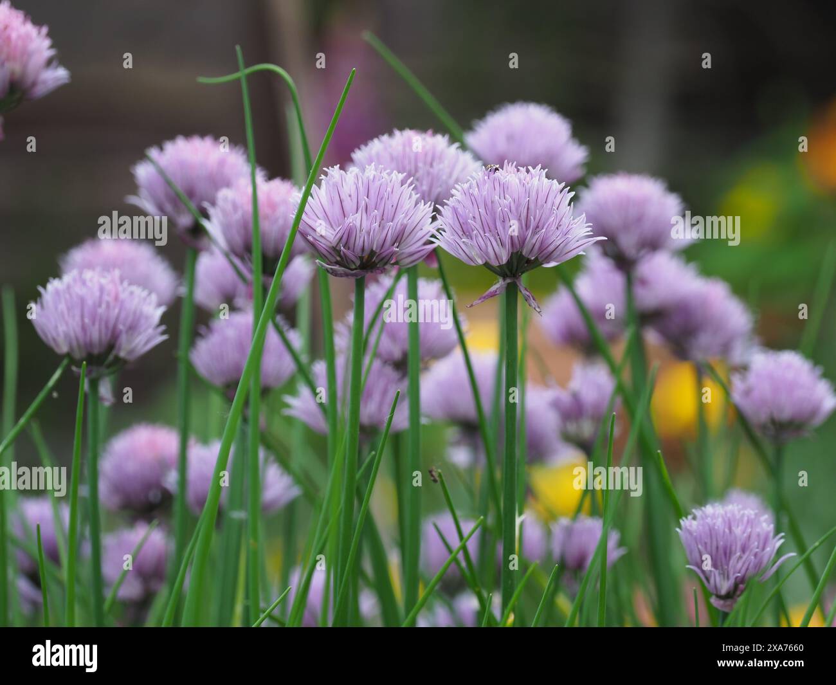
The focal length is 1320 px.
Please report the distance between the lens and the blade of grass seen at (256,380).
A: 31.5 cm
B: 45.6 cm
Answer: A
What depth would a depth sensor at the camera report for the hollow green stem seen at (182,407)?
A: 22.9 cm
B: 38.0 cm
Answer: B
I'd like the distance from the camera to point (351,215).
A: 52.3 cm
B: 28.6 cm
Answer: B
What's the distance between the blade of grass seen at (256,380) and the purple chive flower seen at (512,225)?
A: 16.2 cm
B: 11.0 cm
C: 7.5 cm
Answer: C
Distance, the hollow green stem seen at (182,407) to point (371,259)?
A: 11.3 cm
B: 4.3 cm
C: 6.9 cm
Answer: A
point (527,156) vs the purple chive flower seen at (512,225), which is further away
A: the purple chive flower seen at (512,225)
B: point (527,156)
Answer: B
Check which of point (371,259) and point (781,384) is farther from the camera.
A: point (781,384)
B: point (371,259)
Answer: A
